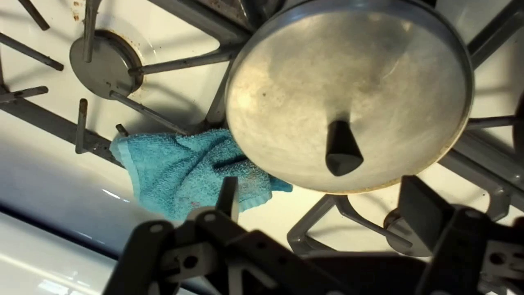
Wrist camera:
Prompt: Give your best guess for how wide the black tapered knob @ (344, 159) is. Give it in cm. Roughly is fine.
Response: About 2 cm.

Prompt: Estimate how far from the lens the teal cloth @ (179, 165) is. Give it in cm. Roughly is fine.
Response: About 31 cm.

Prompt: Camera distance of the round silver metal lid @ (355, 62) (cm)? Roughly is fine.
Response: About 16 cm.

